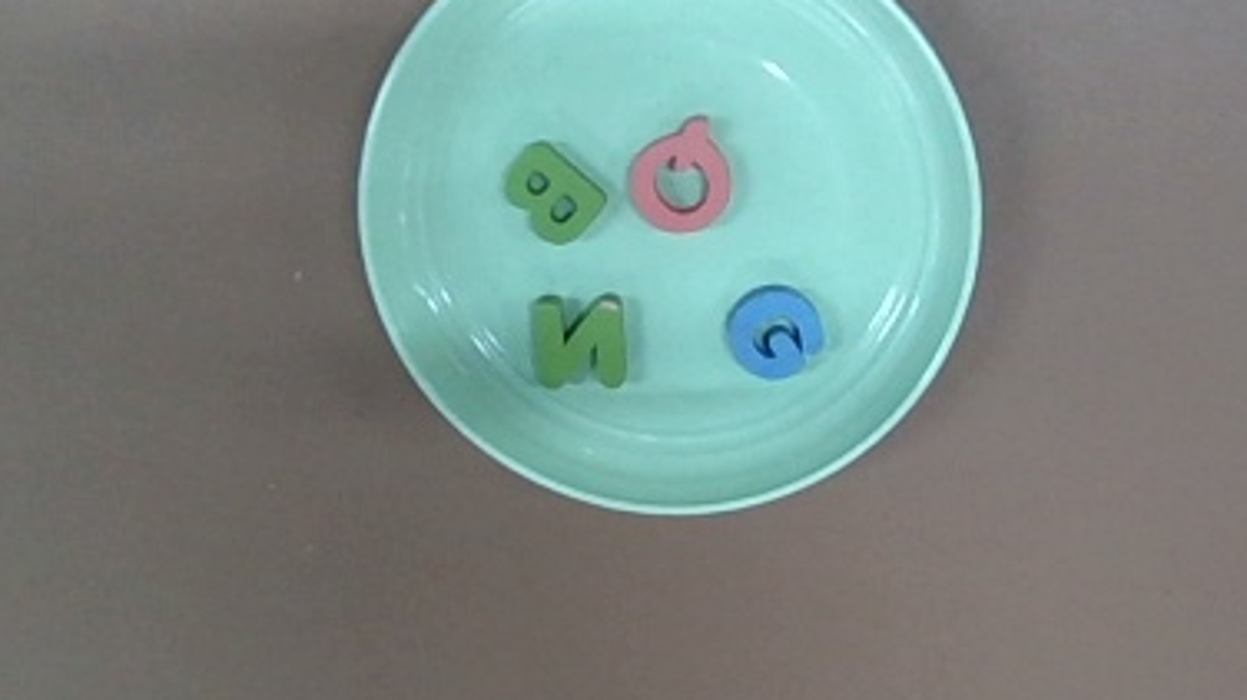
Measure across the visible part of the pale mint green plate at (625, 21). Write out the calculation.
True size ≈ 19.7 cm
Edges: (363, 209), (980, 209)
Size in the image = 980 − 363 = 617 px
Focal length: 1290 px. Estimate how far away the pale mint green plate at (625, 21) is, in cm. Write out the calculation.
Depth = focal length × true size ÷ size in the image = 1290 × 19.7 ÷ 617 = 41.2 cm
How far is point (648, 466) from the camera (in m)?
0.449
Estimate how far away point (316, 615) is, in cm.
48.1
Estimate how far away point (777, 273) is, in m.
0.435
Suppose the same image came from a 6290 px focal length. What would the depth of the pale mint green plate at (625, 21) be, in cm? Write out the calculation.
Depth = focal length × true size ÷ size in the image = 6290 × 19.7 ÷ 617 = 200.8 cm
